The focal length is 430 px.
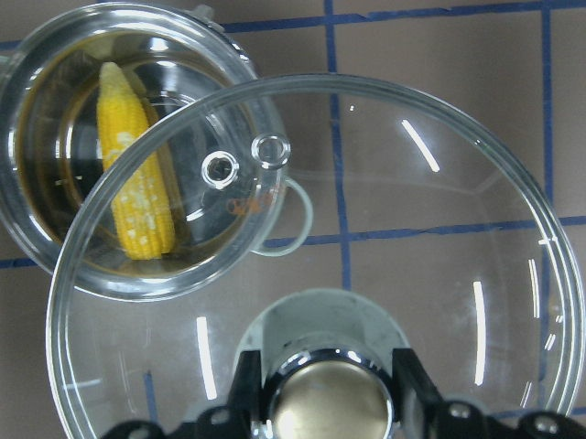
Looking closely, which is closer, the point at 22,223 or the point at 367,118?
the point at 22,223

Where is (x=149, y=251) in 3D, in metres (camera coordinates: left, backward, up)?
(0.134, -0.394, -0.029)

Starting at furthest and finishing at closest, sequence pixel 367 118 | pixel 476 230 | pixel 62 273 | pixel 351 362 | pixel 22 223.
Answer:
pixel 476 230
pixel 367 118
pixel 22 223
pixel 62 273
pixel 351 362

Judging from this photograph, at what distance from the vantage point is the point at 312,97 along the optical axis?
0.452m

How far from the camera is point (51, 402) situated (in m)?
0.513

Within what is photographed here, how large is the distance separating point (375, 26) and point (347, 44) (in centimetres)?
3.5

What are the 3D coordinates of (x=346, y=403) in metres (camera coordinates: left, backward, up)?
(-0.016, -0.136, -0.059)

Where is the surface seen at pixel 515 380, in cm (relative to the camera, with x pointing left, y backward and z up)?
(-26.7, -51.4, -19.5)

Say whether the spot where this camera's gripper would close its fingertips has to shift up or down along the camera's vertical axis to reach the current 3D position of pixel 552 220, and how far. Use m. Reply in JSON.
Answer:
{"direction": "up", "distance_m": 0.057}

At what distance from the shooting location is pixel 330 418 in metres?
0.136

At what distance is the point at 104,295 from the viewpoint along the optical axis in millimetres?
364

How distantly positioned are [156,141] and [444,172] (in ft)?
1.199

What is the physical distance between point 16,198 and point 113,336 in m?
0.158

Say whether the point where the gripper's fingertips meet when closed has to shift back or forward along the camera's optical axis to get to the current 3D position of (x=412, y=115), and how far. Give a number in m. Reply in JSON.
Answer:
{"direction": "forward", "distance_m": 0.035}

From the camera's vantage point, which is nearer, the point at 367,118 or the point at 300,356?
the point at 300,356

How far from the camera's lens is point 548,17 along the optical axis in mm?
458

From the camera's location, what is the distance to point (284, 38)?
45.8 centimetres

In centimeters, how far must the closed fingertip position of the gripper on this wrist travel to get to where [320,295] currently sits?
2.9

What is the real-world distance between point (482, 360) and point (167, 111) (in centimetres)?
45.9

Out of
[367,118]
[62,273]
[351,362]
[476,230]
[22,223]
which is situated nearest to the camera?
[351,362]

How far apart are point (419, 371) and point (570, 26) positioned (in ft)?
1.605

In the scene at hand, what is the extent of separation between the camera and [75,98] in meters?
0.393

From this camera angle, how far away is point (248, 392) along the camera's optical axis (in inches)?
4.93

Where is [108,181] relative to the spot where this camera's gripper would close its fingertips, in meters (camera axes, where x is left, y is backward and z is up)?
(0.096, -0.033, 0.075)

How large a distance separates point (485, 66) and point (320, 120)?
191mm

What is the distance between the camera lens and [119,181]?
0.638 ft
